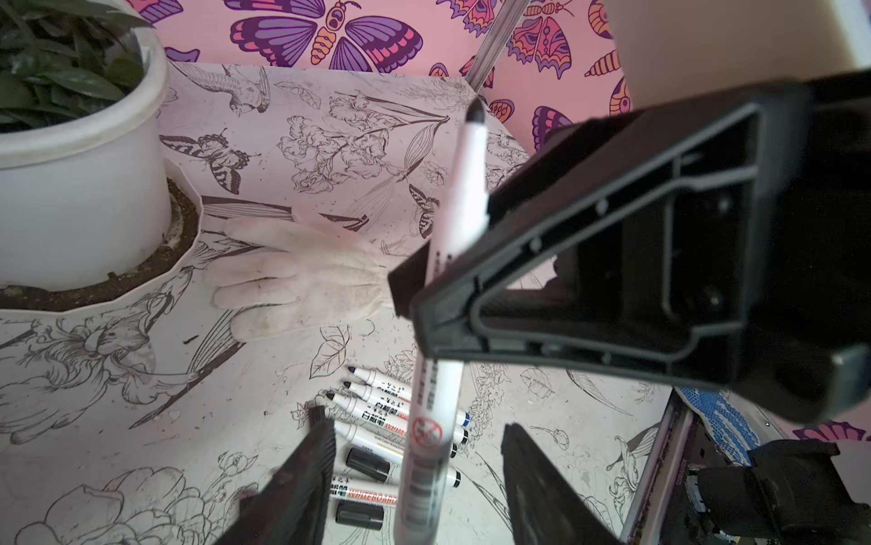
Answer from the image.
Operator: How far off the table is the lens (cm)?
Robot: The camera is at 29.0 cm.
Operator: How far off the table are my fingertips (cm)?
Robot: The tips are 19.2 cm up.
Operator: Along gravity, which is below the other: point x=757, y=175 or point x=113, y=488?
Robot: It's point x=113, y=488.
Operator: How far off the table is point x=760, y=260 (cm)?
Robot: It's 27.1 cm up.
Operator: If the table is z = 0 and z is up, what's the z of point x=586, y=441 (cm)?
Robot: Its height is 0.0 cm.
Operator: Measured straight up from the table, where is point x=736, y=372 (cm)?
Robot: Its height is 25.4 cm.
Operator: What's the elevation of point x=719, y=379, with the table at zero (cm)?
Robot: It's 25.1 cm up.
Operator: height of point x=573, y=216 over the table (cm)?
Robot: Its height is 25.8 cm.
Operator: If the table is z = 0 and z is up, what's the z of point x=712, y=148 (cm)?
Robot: Its height is 27.9 cm.
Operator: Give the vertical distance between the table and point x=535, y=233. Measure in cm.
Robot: It's 25.3 cm up.
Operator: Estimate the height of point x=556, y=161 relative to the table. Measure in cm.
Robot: It's 25.2 cm up.
